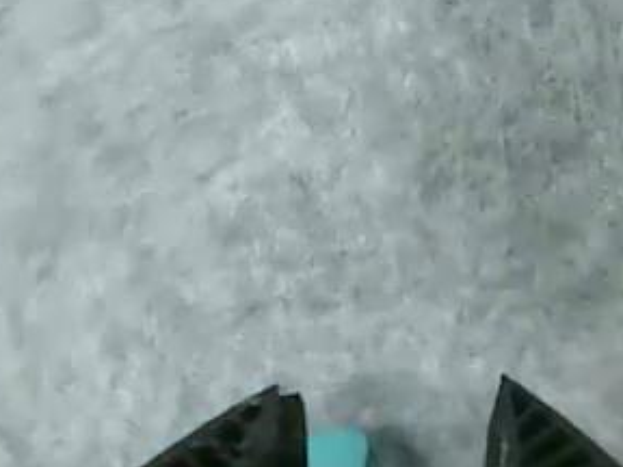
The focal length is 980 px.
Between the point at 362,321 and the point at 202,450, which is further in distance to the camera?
the point at 362,321

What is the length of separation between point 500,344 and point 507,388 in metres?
0.02

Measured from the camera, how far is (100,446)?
0.16m

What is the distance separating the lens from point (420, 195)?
148 mm

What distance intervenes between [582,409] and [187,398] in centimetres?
6.2

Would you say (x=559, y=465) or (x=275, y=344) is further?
(x=275, y=344)

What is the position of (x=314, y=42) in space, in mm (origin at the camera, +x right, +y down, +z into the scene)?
(1, -29, 151)

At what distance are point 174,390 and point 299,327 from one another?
23 mm

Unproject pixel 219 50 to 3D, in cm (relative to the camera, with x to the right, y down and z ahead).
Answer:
(-1.4, -2.8, 15.5)

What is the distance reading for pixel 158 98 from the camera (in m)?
0.16

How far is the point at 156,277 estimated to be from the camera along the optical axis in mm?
158

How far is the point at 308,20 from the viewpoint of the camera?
152mm

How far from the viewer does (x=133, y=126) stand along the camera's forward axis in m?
0.16

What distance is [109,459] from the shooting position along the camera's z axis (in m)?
0.16

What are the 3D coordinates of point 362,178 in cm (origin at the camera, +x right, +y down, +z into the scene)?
(0.8, -0.8, 15.0)

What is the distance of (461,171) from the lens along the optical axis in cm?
14.6

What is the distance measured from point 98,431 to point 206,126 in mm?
53

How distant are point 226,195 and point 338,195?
18 mm

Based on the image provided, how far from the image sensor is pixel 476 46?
146 millimetres

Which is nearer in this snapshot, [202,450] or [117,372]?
[202,450]

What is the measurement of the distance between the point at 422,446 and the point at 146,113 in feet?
0.22
